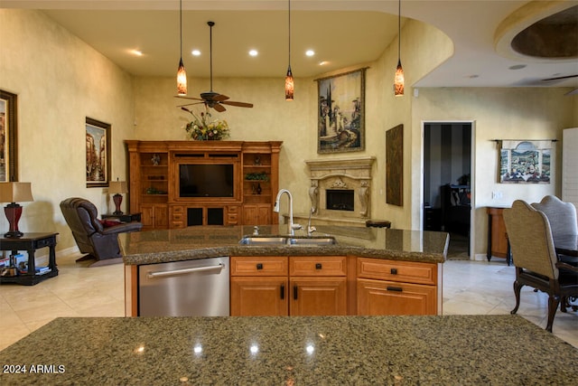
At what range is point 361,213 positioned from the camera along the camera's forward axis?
7.37 meters

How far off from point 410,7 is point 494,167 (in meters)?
3.62

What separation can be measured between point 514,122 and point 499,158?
65cm

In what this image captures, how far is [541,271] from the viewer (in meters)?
3.03

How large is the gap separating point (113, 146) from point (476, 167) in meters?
7.26

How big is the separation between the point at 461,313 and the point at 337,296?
1878 mm

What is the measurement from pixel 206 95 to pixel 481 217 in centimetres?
482

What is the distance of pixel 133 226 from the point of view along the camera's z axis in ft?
19.1

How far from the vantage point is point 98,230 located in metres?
5.29

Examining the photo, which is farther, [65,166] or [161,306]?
[65,166]

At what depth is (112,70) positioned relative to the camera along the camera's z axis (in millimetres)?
7512

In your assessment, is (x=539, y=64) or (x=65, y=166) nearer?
(x=539, y=64)

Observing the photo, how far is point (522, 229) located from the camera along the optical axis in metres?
3.16

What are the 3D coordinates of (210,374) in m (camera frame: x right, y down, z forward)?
(-0.17, 0.40, 0.75)

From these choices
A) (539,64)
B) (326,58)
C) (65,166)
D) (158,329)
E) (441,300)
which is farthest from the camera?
(326,58)

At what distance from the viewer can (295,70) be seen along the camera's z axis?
7.96m

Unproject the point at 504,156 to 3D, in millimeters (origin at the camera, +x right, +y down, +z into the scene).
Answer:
(3608, -605, 5738)

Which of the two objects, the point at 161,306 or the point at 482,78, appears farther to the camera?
the point at 482,78

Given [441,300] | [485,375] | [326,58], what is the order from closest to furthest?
[485,375] < [441,300] < [326,58]

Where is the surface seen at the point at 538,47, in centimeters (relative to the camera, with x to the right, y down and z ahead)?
(299, -174, 411)

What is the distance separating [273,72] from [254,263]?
6801 millimetres

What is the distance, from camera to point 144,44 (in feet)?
21.6

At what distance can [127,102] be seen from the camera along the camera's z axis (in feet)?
26.8
